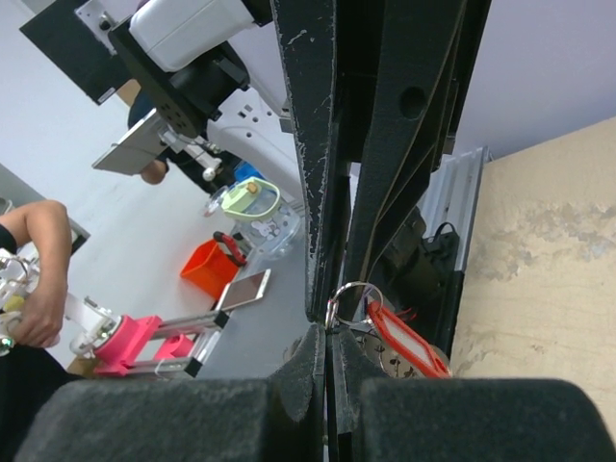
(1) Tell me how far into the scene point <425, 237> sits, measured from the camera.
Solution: About 0.620 metres
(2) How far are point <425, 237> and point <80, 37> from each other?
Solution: About 1.008 metres
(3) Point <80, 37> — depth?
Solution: About 1.083 metres
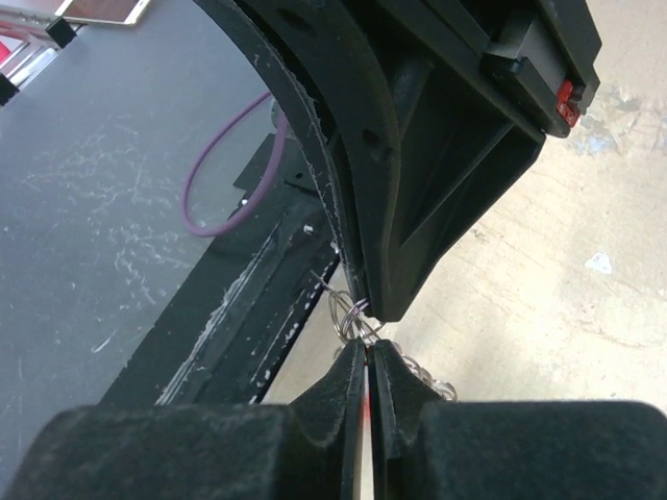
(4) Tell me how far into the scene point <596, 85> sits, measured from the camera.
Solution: About 0.118 metres
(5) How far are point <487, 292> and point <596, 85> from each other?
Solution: About 0.214 metres
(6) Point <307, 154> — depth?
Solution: About 0.130 metres
